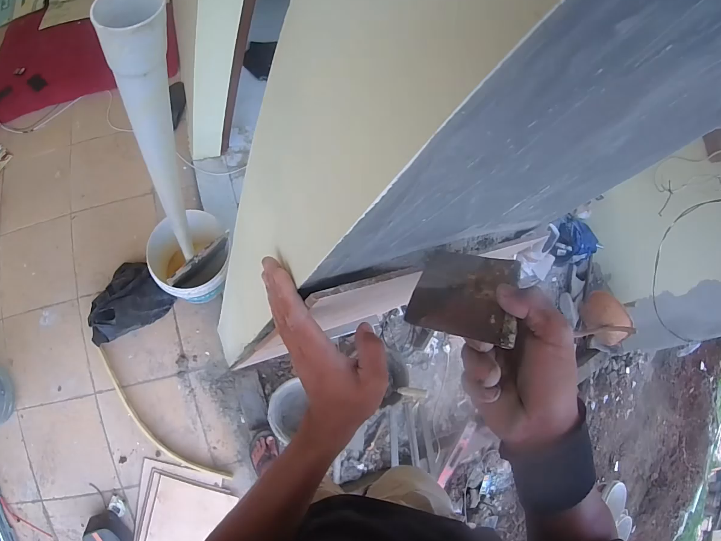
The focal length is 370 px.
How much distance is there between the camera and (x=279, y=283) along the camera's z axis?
299 millimetres

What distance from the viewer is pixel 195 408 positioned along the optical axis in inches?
48.96

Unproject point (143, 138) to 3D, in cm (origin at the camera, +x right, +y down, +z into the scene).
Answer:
(-15.8, -10.6, 23.3)

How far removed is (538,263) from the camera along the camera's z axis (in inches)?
79.05

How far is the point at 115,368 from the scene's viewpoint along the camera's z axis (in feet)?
3.797

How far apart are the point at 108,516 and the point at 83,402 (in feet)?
1.495

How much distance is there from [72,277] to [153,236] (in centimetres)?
51.2

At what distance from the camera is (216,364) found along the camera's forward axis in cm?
132.3

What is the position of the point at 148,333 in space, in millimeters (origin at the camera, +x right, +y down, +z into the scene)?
(-811, 230, 1242)

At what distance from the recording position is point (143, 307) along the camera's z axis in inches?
45.88

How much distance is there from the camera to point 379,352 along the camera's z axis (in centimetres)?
31.5

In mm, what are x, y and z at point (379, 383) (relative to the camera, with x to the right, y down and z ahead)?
(17, 95, 307)

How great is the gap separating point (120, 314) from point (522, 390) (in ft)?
4.036

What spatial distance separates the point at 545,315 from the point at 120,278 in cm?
128.4

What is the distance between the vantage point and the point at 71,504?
896 mm

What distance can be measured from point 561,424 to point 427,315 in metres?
0.127

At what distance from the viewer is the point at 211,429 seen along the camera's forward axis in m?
1.250
